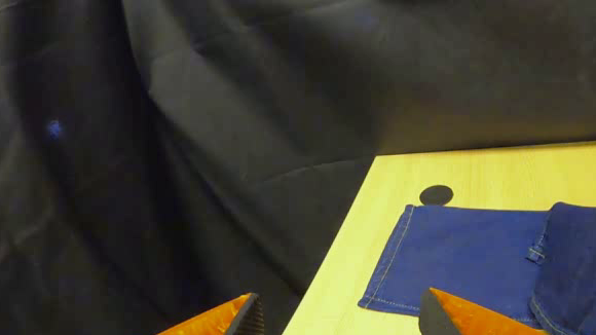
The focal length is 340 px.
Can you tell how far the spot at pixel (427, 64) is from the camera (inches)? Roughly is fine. It's about 16 in away.
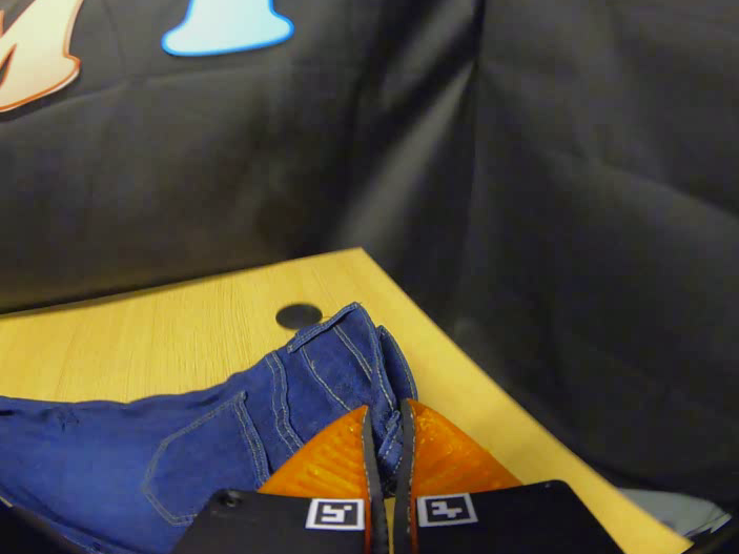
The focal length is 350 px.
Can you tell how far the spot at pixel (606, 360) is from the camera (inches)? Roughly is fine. It's about 18 in away.
